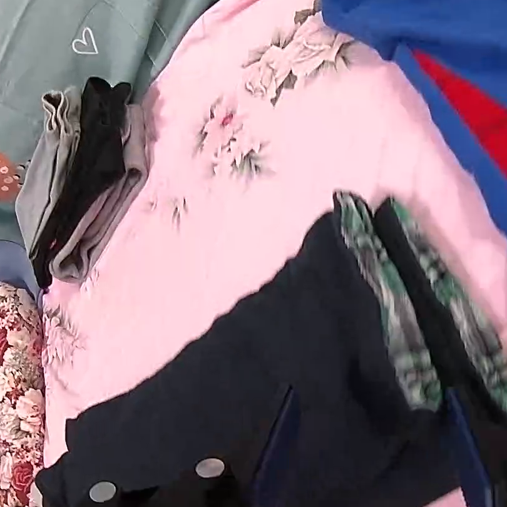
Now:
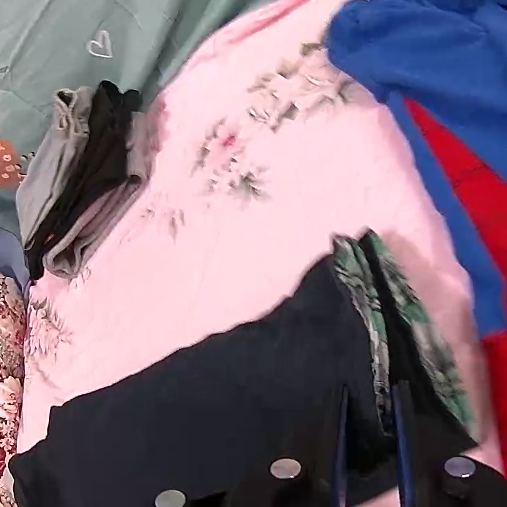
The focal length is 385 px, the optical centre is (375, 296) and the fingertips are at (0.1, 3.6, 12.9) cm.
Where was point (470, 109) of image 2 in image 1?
[487, 57]
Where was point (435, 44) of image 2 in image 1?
out of view
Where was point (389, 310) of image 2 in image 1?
[418, 287]
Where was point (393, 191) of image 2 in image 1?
[410, 151]
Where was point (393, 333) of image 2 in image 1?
[426, 318]
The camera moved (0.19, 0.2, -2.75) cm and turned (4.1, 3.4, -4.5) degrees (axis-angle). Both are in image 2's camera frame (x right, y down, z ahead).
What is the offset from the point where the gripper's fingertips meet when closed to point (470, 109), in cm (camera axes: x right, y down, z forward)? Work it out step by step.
Same point in image 1: (487, 57)
Lens distortion: too large to triangulate
Estimated depth ≈ 21.8 cm
Right of the camera ≈ 6.0 cm
Down from the camera ≈ -11.8 cm
From the fingertips = (right, down, depth) - fingertips = (6.0, -11.8, 21.8) - (0.1, 3.6, 12.9) = (5.9, -15.4, 8.9) cm
Between the fingers? no
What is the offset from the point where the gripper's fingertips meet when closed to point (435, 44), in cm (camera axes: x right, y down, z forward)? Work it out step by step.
Same point in image 1: out of view, so can't triangulate
Estimated depth ≈ 24.4 cm
Right of the camera ≈ 4.5 cm
Down from the camera ≈ -19.1 cm
From the fingertips = (right, down, depth) - fingertips = (4.5, -19.1, 24.4) - (0.1, 3.6, 12.9) = (4.4, -22.7, 11.5) cm
Between the fingers? no
